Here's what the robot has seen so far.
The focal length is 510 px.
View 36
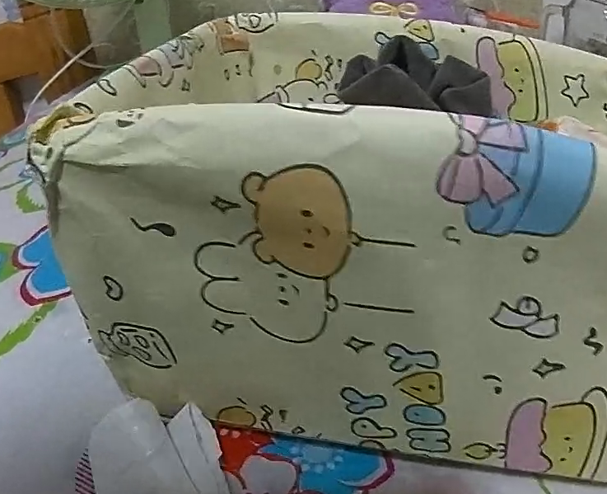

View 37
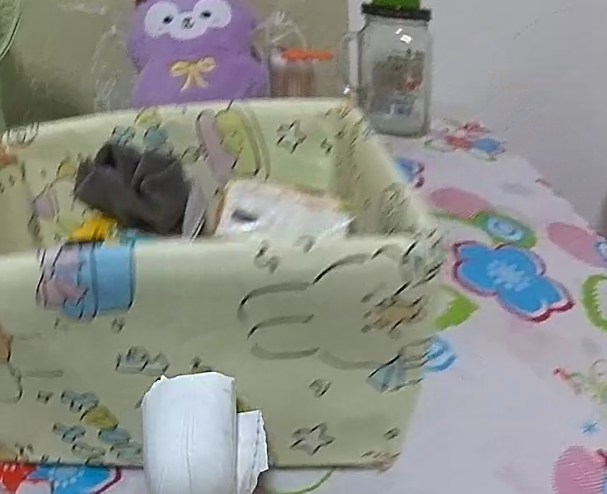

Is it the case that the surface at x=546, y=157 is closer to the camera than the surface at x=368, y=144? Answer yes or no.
no
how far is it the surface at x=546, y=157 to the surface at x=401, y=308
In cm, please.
68.3 cm
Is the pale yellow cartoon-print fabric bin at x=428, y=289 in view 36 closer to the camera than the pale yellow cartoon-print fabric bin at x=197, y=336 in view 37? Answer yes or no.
yes
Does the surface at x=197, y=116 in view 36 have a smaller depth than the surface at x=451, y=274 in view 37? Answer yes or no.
yes
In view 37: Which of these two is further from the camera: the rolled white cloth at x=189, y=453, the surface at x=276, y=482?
the surface at x=276, y=482
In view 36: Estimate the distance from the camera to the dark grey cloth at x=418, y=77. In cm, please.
17.1 cm
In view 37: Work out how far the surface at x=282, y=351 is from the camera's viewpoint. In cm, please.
14.2 cm
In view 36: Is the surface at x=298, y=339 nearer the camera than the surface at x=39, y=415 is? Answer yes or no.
yes
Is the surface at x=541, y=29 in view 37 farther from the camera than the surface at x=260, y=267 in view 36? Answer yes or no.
yes
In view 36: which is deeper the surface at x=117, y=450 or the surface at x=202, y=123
the surface at x=117, y=450
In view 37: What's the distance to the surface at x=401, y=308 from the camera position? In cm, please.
13.7 cm
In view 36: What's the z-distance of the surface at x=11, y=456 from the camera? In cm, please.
13.6 cm
